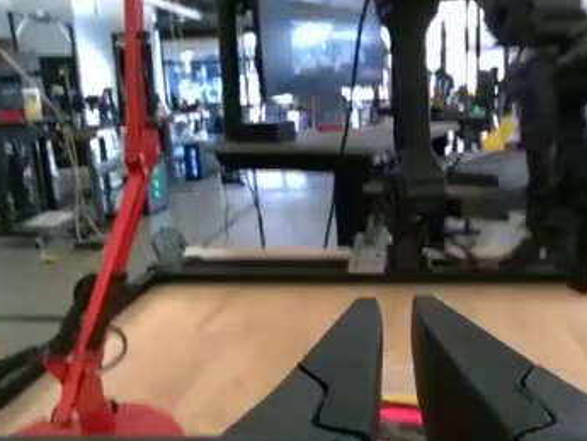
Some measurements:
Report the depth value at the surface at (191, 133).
518.0 centimeters.
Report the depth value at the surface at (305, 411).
6.3 centimeters.
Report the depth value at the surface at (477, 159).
129.1 centimeters.
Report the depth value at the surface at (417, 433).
42.0 centimeters.
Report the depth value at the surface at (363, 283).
79.1 centimeters.
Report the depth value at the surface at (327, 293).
76.6 centimeters.
